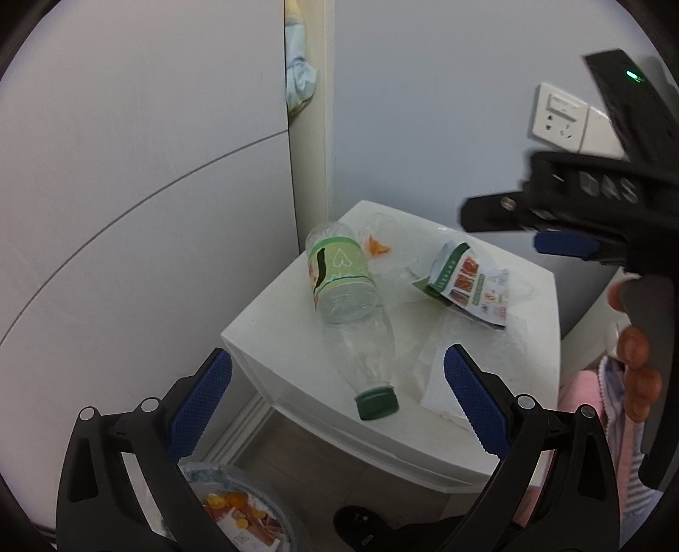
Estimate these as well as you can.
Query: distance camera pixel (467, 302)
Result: 9.4 inches.
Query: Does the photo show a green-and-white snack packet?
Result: Yes.
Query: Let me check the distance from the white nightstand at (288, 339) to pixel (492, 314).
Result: 8.0 inches.
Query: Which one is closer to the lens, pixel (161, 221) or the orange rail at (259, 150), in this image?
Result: No orange rail visible.
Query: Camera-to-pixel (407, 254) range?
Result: 13.2 inches.
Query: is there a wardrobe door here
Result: Yes.
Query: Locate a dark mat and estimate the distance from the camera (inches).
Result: Not in the image.
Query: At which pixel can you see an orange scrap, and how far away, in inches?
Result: (376, 249), 13.5 inches
